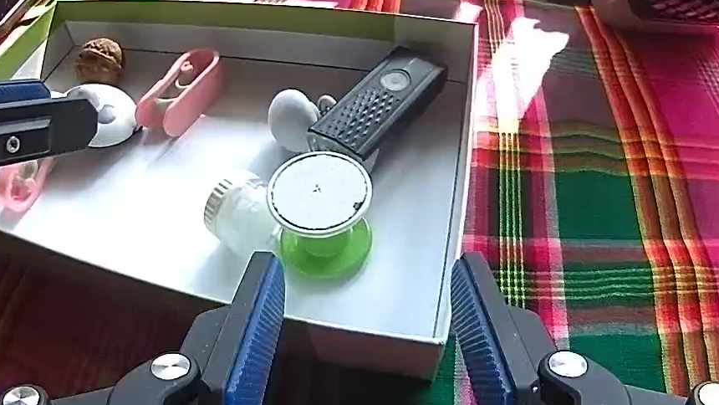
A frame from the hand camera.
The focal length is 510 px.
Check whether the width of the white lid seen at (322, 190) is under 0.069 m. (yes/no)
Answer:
Yes.
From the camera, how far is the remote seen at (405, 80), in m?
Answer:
0.214 m.
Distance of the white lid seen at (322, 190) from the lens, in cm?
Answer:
16.5 cm.
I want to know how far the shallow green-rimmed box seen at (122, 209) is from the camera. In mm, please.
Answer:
199 mm.
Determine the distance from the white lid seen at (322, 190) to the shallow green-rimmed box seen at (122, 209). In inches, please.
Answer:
3.8 in.
